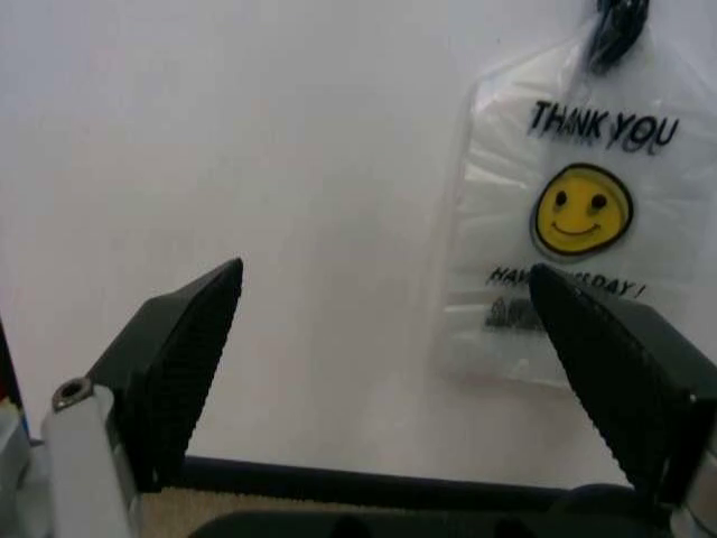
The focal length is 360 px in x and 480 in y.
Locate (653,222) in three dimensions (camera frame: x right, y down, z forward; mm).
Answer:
(373, -47, 452)

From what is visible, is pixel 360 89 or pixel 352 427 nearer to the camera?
pixel 360 89

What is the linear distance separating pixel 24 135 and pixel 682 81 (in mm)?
800

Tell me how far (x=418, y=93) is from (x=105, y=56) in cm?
37.6

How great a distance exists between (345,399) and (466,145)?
325 mm

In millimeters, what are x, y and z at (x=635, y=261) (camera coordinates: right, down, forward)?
(360, -10, 466)

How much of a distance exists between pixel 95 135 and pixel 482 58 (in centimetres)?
48.2

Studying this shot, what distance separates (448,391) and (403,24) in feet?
1.23

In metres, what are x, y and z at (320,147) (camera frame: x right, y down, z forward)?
(-0.044, -0.117, 0.455)

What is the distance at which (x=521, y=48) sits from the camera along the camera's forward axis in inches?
16.42

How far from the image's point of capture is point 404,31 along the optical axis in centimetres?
41.6

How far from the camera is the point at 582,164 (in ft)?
1.40

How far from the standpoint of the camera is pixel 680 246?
1.537ft

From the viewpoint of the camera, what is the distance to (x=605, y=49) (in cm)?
40.0

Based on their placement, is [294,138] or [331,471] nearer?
[294,138]

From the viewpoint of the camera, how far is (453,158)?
1.467 ft

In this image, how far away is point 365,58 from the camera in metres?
0.42

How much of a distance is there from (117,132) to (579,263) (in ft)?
1.97

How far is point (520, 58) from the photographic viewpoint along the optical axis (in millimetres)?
419

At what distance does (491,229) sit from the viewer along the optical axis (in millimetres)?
447

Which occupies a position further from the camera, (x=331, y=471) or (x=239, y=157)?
(x=331, y=471)
